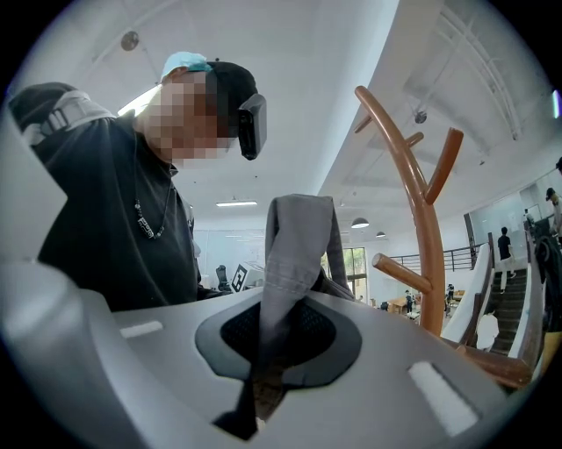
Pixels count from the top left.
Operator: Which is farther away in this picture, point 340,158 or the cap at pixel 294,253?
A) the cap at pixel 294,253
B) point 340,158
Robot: B
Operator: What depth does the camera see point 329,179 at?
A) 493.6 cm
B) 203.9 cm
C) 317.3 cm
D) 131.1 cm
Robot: D
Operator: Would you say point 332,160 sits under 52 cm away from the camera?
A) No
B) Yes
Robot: A
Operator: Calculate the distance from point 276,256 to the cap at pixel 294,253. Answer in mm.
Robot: 12 mm.
